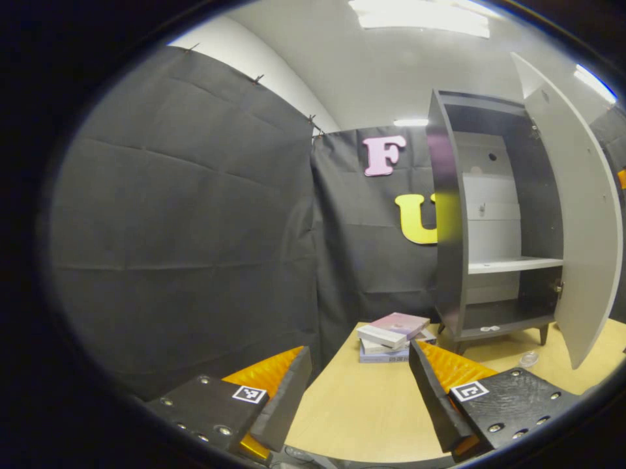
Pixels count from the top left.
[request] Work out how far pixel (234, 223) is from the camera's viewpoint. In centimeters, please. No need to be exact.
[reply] 78
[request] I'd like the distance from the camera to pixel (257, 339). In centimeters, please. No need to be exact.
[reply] 76
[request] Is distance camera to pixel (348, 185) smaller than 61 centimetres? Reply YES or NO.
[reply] NO
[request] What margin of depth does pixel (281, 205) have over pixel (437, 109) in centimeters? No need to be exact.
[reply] 56
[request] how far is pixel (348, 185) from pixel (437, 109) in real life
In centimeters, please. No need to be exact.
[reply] 80
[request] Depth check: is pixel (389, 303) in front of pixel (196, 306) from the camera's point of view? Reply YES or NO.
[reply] NO
